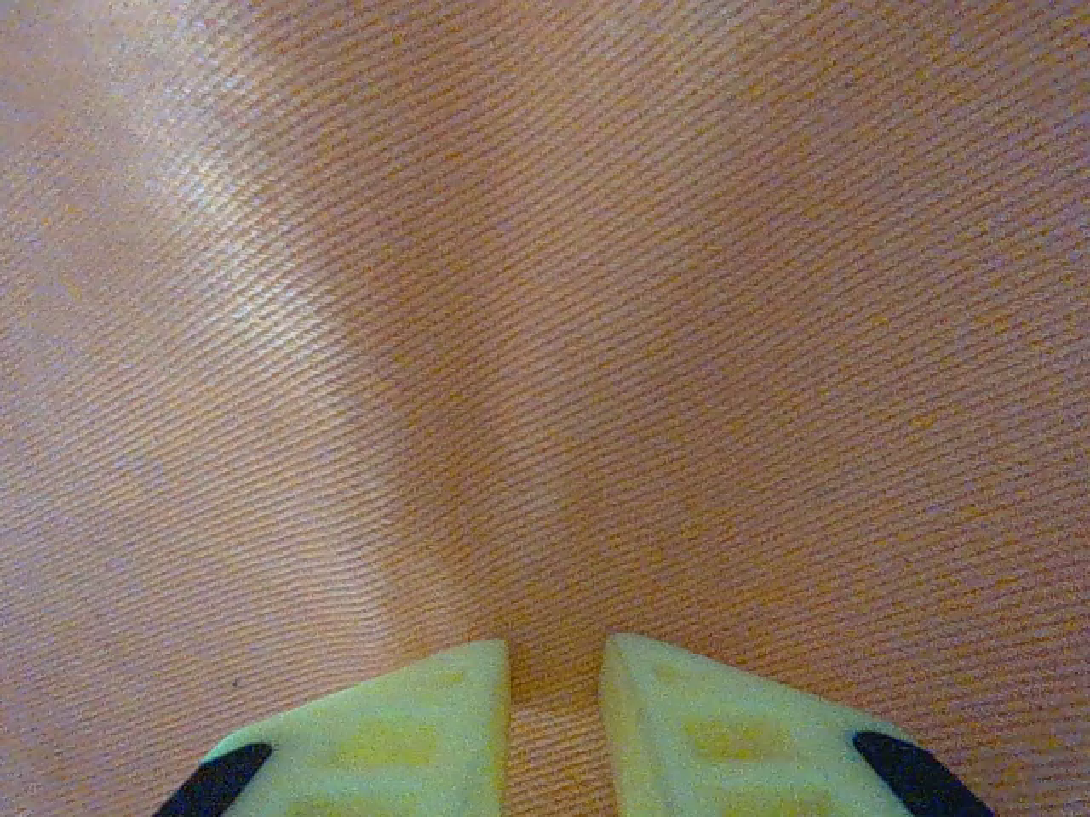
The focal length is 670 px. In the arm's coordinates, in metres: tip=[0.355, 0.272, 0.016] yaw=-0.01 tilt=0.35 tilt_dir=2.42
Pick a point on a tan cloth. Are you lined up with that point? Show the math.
Tan cloth: pixel (433, 324)
Where the gripper would land: (562, 669)
Gap right in the picture ≈ -0.016 m
Gap up in the picture ≈ 0.049 m
Picture right, in the arm's axes = (cos(yaw), sin(yaw)) = (cos(-0.01), sin(-0.01)) = (1.000, -0.010)
Picture up, in the arm's axes = (-sin(yaw), cos(yaw)) = (0.010, 1.000)
Move = gap right * picture right + gap up * picture up = -0.016 * (1.000, -0.010) + 0.049 * (0.010, 1.000) = (-0.016, 0.049) m
Goal = tip + move = (0.355, 0.272) + (-0.016, 0.049) = (0.339, 0.321) m
Distance to move = sqrt((-0.016)^2 + 0.049^2) = 0.052 m
Lined up (within 0.02 m)? 0.052 >= 0.02, so no
